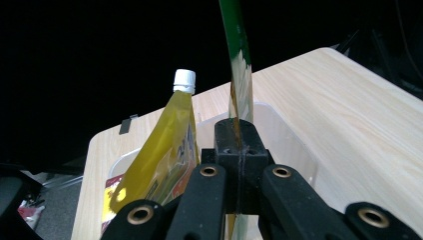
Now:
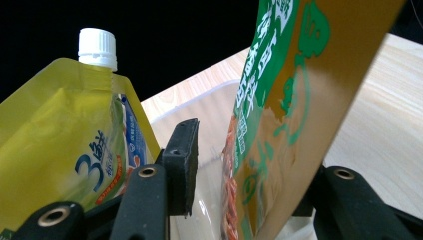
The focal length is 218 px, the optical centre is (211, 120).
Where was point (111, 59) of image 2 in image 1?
[192, 88]
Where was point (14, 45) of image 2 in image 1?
[47, 39]
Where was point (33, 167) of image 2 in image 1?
[167, 150]
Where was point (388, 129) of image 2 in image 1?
[362, 149]
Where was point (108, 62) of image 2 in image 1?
[191, 90]
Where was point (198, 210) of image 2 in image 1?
hidden
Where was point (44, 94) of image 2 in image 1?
[170, 110]
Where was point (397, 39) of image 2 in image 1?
[377, 81]
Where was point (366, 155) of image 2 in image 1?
[344, 167]
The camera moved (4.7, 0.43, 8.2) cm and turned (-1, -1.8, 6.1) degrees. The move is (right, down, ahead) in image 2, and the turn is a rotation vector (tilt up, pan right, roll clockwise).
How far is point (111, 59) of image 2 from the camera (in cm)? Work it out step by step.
In image 1: (192, 88)
Lens distortion: small
With the camera's turn undone = (192, 88) rotated by (1, 1.8, -6.1) degrees = (195, 86)
Disparity in x = 195 - 111 = 84 px
Pixels from centre = 195 - 211 = -16 px
Depth = (focal length · move right - pixels from centre · move ahead) / disparity = (218 · 4.7 - (-16) · 8.2) / 84 = (1024.6 - (-131.2)) / 84 = 1155.8 / 84 = 13.8 cm
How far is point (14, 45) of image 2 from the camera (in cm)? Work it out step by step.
In image 1: (47, 39)
Lens distortion: small
With the camera's turn undone = (47, 39) rotated by (1, 1.8, -6.1) degrees = (49, 54)
Disparity in x = 49 - 14 = 35 px
Pixels from centre = 49 - 211 = -162 px
Depth = (focal length · move right - pixels from centre · move ahead) / disparity = (218 · 4.7 - (-162) · 8.2) / 35 = (1024.6 - (-1328.4)) / 35 = 2353 / 35 = 67.2 cm
